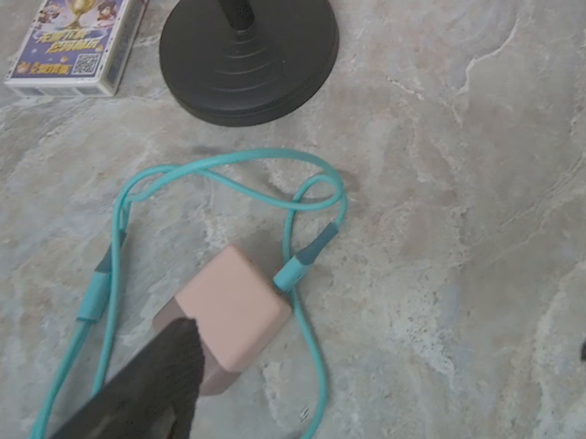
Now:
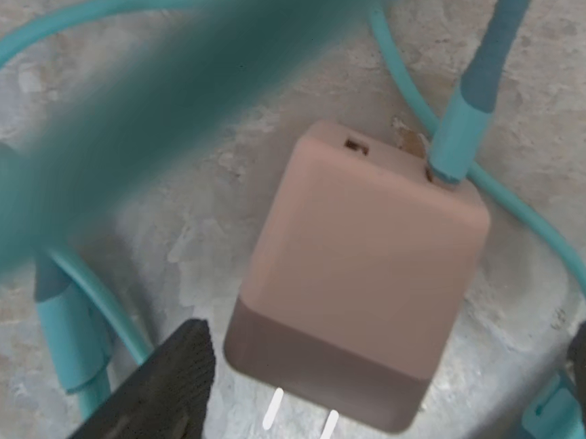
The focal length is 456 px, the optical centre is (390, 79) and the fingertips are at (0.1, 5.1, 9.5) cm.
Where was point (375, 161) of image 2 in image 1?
[252, 269]
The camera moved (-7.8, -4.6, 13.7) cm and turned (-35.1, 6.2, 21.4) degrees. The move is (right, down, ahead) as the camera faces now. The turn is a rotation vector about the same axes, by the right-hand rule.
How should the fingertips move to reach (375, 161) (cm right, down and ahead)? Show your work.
Match in image 1: (252, 269)
Lens distortion: small, but non-square pixels can throw off triangulation
Depth ≈ 8.6 cm
Right of the camera = (x − centre x) × depth ÷ focal length = (375 − 390) × 8.6 ÷ 456 = -0.3 cm
Down from the camera = (y − centre y) × depth ÷ focal length = (161 − 79) × 8.6 ÷ 456 = 1.5 cm
From the fingertips = (right, down, depth) − fingertips = (-0.3, 1.5, 8.6) − (0.1, 5.1, 9.5) = (-0.4, -3.6, -0.9) cm
Between the fingers? no
